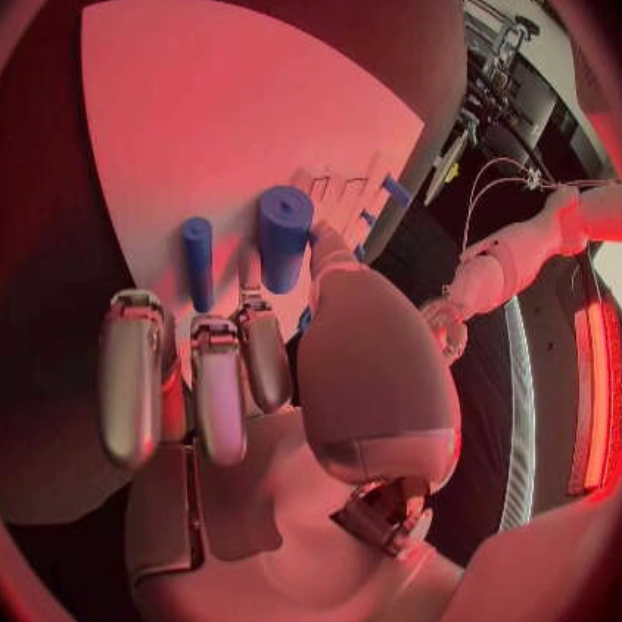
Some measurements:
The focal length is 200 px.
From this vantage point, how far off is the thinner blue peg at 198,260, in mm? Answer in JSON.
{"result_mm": 83}
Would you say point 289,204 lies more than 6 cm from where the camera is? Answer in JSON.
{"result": true}
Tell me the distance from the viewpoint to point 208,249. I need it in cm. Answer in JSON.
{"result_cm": 8.4}
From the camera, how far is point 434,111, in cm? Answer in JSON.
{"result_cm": 24.0}
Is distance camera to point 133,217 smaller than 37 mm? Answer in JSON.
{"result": false}
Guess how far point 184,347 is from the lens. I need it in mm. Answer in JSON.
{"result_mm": 138}
